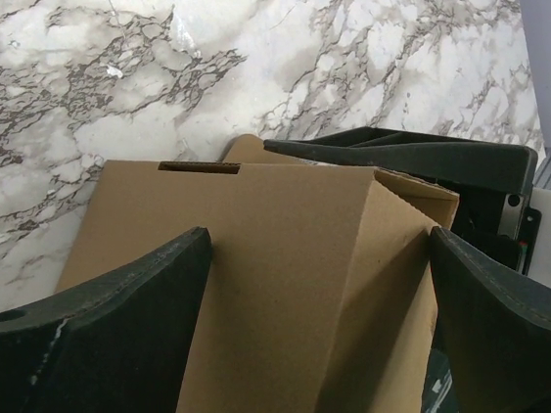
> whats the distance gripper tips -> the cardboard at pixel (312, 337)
approximately 4.2 cm
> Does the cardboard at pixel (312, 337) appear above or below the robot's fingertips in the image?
below
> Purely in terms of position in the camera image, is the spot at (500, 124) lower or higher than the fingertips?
higher
